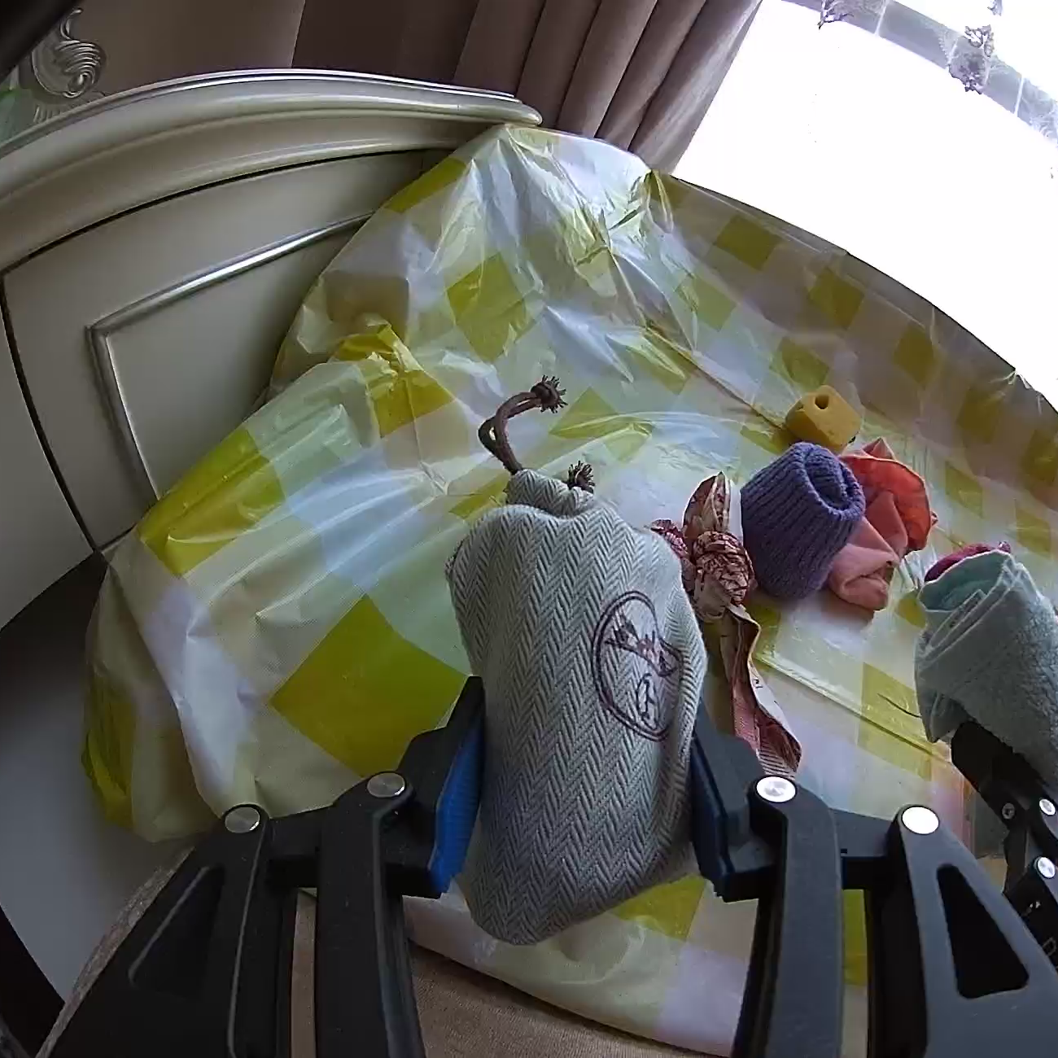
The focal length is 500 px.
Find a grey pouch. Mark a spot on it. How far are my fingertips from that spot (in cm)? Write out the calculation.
Where the fingertips would meet: at (576, 692), depth ≈ 13.1 cm
Grey pouch: at (578, 699), depth ≈ 9.1 cm
Ahead = object depth − fingertip depth = 9.1 − 13.1 = -4.0 cm
Right of the fingertips ≈ 0.0 cm
Down from the fingertips ≈ -0.9 cm
Straight-line distance = √(ahead² + right² + down²) = √((-4.0)² + 0.0² + (-0.9)²) = 4.1 cm
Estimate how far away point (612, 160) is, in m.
0.346
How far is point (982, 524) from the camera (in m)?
0.394
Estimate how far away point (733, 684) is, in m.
0.197
